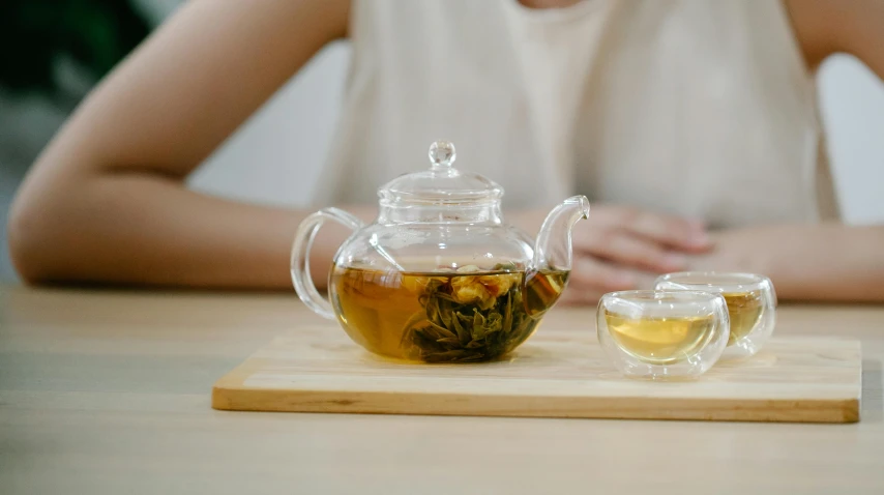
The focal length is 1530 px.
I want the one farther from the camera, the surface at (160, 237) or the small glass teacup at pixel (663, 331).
The surface at (160, 237) is further away.
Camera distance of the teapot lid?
Looks like 0.908 metres.
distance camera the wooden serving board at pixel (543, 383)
Maybe 0.832 metres.
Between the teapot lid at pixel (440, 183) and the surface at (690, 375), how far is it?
My estimate is 0.186 metres.
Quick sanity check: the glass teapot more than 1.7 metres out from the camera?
no
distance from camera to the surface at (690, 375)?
I'd say 0.848 metres.
